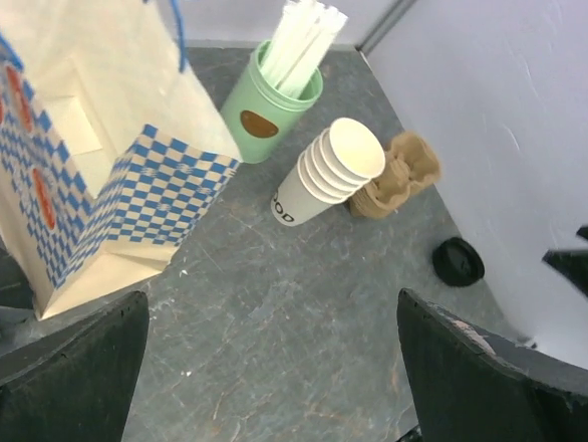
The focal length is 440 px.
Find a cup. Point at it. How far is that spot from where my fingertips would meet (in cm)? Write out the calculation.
Where the fingertips would meet: pixel (270, 296), depth ≈ 14.9 cm
Cup: pixel (261, 113), depth ≈ 59.0 cm
Forward = object depth - fingertip depth = 59.0 - 14.9 = 44.1 cm
Right of the fingertips ≈ -1.8 cm
Down from the fingertips ≈ -19.5 cm
Total distance = sqrt(forward^2 + right^2 + down^2) = sqrt(44.1^2 + (-1.8)^2 + (-19.5)^2) = 48.3 cm
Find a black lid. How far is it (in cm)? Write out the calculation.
Location: (459, 266)
Edge pixels: (444, 242), (469, 285)
Span in pixels = sqrt((469 - 444)^2 + (285 - 242)^2) = 50 px
Physical span ≈ 8.8 cm
Distance = focal length * physical span / span in pixels = 440 * 8.8 / 50 = 77.4 cm
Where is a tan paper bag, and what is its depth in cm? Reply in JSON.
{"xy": [101, 151], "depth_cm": 57.5}
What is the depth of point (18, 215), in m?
0.415
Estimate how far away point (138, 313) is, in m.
0.137
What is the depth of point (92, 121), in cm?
56.9
